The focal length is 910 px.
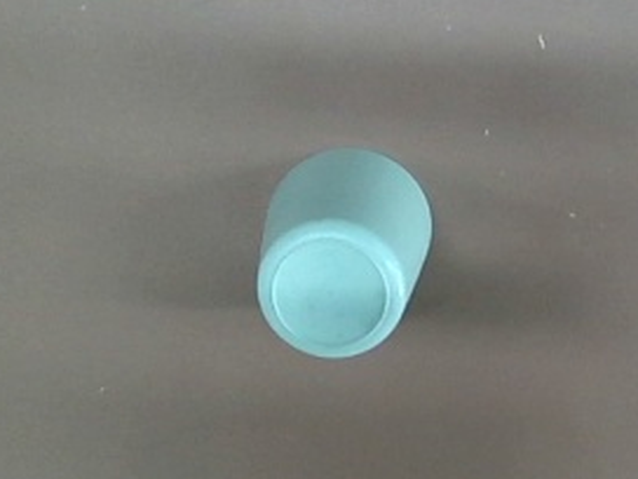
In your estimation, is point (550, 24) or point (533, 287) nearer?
point (550, 24)

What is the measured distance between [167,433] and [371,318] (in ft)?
0.549

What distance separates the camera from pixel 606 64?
38.0 centimetres

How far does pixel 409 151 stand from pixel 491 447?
155 millimetres

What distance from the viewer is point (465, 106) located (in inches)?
15.49

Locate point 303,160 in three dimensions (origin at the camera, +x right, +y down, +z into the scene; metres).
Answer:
(-0.006, -0.035, 0.410)

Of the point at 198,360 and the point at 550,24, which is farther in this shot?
the point at 198,360

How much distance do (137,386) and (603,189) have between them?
0.243m

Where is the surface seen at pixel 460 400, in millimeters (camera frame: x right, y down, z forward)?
(70, 78, 439)

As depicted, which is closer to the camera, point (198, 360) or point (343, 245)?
point (343, 245)

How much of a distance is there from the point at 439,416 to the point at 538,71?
0.569 feet

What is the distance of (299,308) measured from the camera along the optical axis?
13.41 inches

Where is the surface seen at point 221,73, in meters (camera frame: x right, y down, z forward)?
(-0.041, -0.072, 0.402)

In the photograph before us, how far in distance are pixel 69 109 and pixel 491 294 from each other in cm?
20.7

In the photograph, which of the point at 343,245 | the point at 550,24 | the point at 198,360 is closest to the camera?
the point at 343,245

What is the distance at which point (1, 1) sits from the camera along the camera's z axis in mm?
404

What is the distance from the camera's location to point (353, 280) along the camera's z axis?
33.5 centimetres

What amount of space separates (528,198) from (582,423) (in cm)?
11.9

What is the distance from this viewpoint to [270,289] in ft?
1.115

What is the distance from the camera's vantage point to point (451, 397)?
17.27 inches

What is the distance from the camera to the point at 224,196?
42.0 centimetres

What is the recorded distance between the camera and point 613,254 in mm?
406

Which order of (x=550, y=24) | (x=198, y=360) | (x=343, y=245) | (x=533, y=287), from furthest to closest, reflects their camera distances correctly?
(x=198, y=360) > (x=533, y=287) > (x=550, y=24) > (x=343, y=245)
